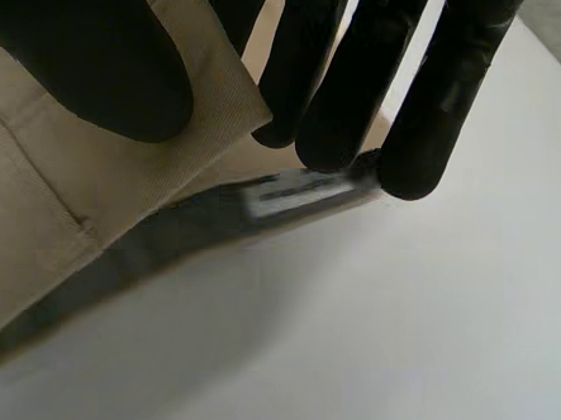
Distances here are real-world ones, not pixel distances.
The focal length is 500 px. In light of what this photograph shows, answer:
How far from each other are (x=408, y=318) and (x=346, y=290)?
0.153 ft

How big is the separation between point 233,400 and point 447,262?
18.4 cm

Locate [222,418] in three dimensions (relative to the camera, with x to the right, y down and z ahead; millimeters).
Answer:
(-30, 106, 258)

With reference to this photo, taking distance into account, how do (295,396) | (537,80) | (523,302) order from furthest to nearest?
(537,80) > (523,302) > (295,396)

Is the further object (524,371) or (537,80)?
(537,80)

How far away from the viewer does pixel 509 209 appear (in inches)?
16.54

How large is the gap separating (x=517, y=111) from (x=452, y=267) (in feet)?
0.754

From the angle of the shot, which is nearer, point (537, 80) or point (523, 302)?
point (523, 302)

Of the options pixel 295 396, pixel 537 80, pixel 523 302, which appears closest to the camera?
pixel 295 396

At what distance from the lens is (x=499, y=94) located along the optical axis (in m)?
0.506

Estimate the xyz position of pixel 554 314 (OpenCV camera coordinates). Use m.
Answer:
(0.204, 0.078, 0.385)

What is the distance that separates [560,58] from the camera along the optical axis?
614mm

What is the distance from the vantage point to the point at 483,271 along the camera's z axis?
1.225 ft

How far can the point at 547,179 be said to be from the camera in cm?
46.8

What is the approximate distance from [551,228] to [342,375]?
0.253 metres

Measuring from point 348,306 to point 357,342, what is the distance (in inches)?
0.84

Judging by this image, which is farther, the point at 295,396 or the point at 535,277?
the point at 535,277

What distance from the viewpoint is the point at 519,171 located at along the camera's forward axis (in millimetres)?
454

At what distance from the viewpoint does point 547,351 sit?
36.4 centimetres

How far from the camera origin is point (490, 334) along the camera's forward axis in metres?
0.348

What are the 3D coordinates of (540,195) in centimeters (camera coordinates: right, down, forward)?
(22.9, -1.3, 45.0)

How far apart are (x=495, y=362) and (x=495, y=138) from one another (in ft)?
0.704

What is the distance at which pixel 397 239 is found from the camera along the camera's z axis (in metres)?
0.349
